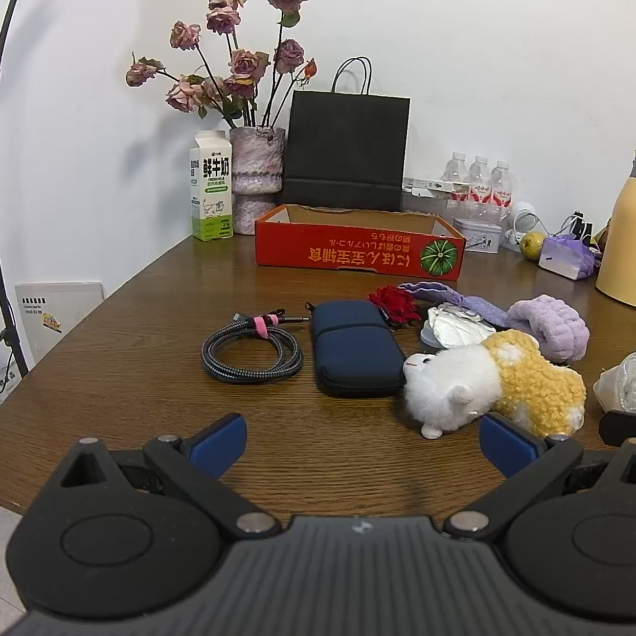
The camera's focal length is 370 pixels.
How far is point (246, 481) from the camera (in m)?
0.19
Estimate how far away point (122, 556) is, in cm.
4.1
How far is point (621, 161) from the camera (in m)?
0.85
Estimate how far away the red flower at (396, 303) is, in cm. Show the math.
Physical size ≈ 5.1 cm
Edge pixels: (380, 288), (414, 320)
Apparent size = √((414 − 380)² + (320 − 288)²) = 47 px
Depth = focal length × physical size ÷ apparent size = 370 × 5.1 ÷ 47 = 40.1 cm
